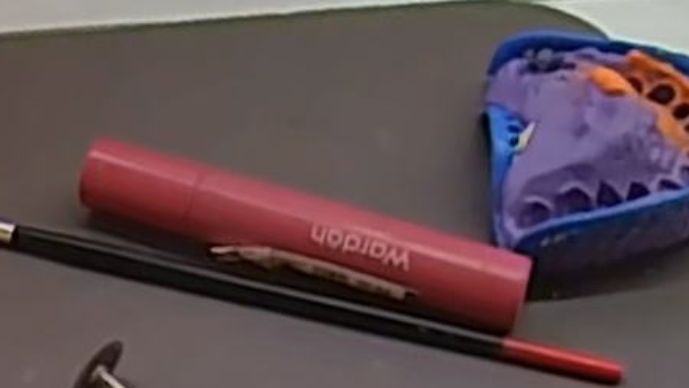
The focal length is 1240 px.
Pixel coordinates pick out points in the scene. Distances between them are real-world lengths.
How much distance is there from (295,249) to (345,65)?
0.277ft

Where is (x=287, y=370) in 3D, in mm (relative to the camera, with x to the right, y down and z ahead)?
(-12, 38, 272)

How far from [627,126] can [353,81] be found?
80 millimetres

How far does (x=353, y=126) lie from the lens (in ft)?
1.092

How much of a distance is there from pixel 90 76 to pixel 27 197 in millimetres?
50

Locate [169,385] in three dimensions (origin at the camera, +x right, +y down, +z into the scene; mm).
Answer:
(-38, 41, 266)

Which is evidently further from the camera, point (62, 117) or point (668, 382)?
point (62, 117)

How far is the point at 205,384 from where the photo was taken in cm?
26.7

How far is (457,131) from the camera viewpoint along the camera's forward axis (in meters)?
0.330

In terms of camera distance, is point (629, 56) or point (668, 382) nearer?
point (668, 382)

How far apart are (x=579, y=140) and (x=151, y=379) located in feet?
0.378

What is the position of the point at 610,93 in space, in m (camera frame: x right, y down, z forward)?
(0.063, -0.024, 0.304)

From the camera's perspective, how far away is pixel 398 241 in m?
0.280

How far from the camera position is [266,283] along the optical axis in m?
0.290

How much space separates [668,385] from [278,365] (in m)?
0.084

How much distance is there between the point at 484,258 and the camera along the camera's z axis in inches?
10.95

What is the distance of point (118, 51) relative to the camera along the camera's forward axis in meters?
0.349

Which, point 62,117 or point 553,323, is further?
point 62,117

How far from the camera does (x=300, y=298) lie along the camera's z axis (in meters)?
0.287

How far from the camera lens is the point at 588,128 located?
0.300m

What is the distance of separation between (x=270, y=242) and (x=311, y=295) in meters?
0.015
